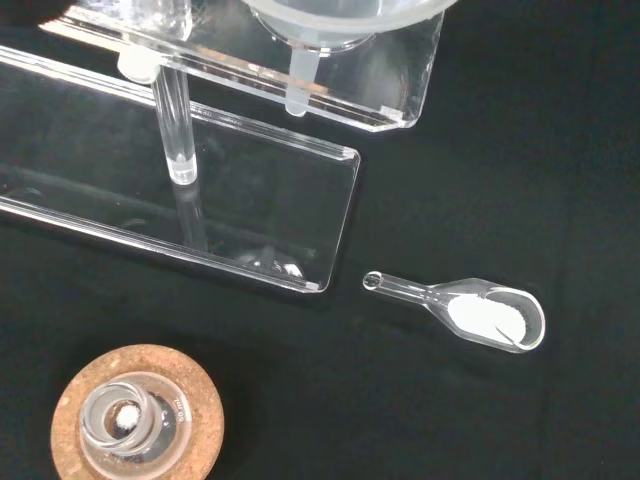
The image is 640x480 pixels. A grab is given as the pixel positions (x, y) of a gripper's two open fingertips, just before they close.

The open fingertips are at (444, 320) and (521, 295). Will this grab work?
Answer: No

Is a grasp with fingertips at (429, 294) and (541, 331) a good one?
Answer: No

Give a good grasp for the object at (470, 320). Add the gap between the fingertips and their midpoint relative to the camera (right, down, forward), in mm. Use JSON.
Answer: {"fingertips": [[469, 346], [497, 270]], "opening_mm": 50, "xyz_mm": [94, 39, 357]}

